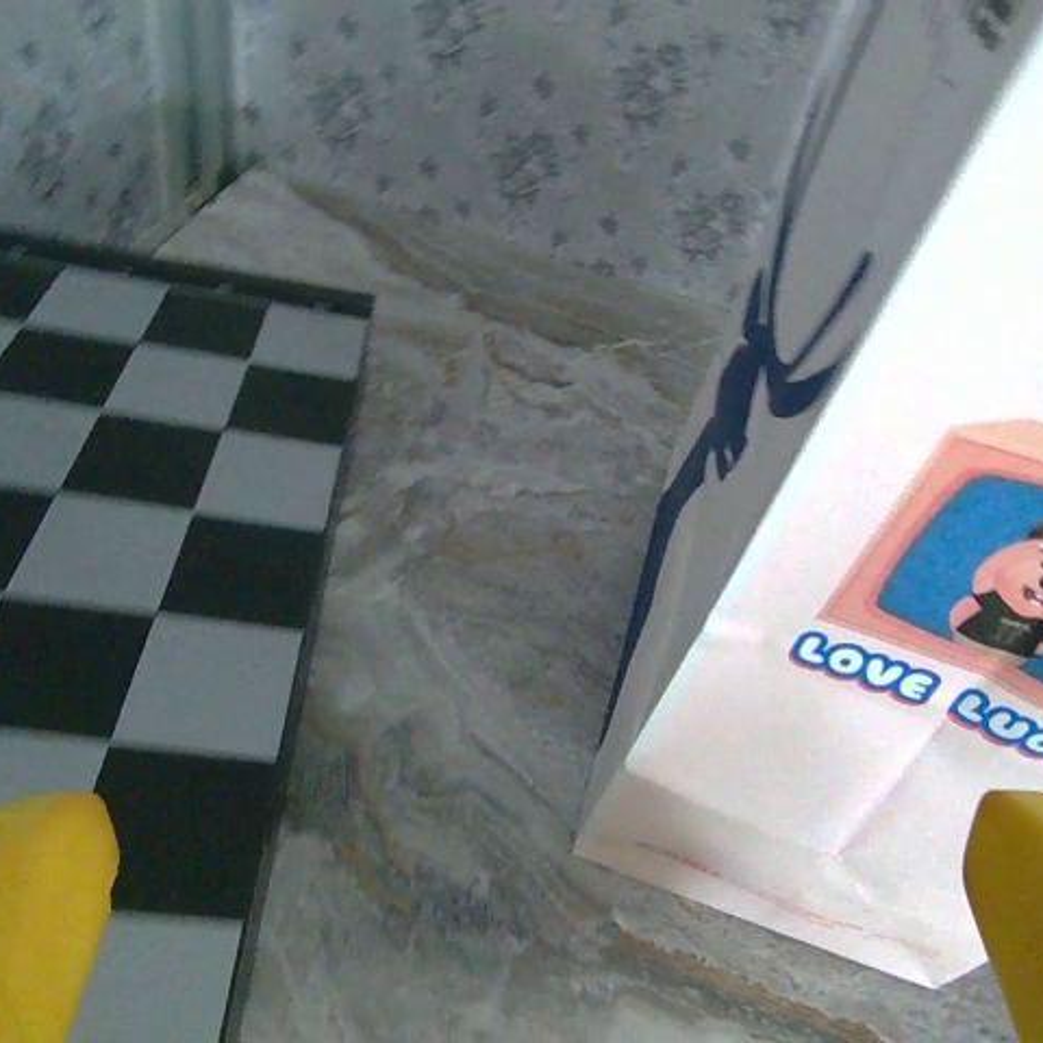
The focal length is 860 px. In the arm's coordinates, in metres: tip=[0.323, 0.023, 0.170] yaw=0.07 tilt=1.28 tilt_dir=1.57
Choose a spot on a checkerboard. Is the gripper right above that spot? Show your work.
Checkerboard: at (59, 479)
Going straight down, the gripper lands: below the picture
Gap right in the picture ≈ -0.126 m
Gap up in the picture ≈ 0.153 m
Picture right, in the arm's axes = (cos(yaw), sin(yaw)) = (cos(0.07), sin(0.07)) = (0.998, 0.070)
Picture up, in the arm's axes = (-sin(yaw), cos(yaw)) = (-0.070, 0.998)
Move = gap right · picture right + gap up · picture up = -0.126 · (0.998, 0.070) + 0.153 · (-0.070, 0.998) = (-0.136, 0.144) m
Goal = tip + move = (0.323, 0.023) + (-0.136, 0.144) = (0.187, 0.167) m
Length of the move = √((-0.136)² + 0.144²) = 0.198 m
Lined up (within 0.02 m)? 0.198 ≥ 0.02, so no
